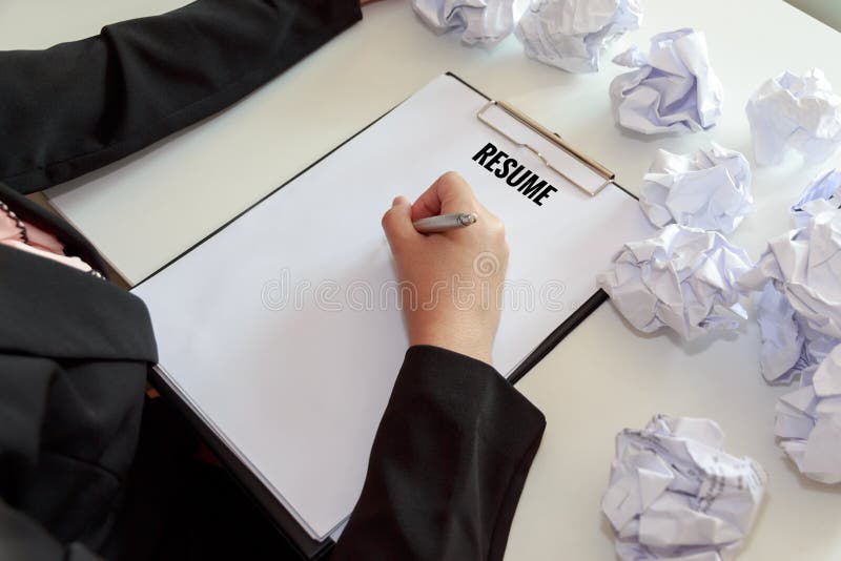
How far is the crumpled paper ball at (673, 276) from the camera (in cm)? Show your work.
Edges: (602, 272), (746, 272)
Real size ≈ 11.4 cm
Size in pixels = 746 - 602 = 144 px
Focal length ≈ 730 px
Distance from the camera = focal length * real size / size in pixels = 730 * 11.4 / 144 = 57.8 cm
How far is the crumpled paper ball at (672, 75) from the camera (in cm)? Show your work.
Edges: (609, 88), (722, 88)
Real size ≈ 10.6 cm
Size in pixels = 722 - 609 = 113 px
Distance from the camera = focal length * real size / size in pixels = 730 * 10.6 / 113 = 68.5 cm
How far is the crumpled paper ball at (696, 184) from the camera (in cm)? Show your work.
Edges: (639, 194), (751, 195)
Real size ≈ 9.6 cm
Size in pixels = sqrt((751 - 639)^2 + (195 - 194)^2) = 112 px
Distance from the camera = focal length * real size / size in pixels = 730 * 9.6 / 112 = 62.6 cm
